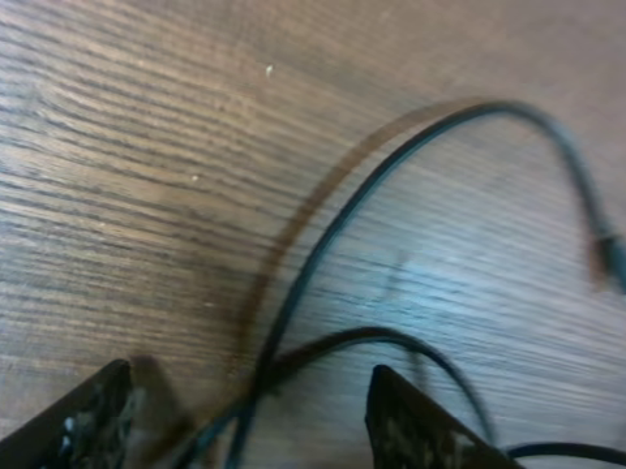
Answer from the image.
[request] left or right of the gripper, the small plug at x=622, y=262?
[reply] right
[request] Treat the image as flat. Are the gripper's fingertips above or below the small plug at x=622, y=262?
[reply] Below.
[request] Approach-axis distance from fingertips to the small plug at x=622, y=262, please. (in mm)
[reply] 65 millimetres.
